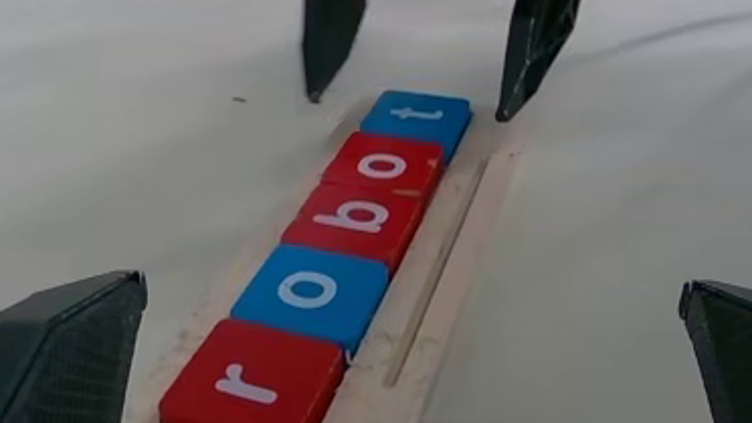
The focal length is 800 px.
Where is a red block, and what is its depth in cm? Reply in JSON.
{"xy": [253, 391], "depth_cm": 17.3}
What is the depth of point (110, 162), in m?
0.286
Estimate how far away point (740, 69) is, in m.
0.336
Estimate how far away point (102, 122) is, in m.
0.309
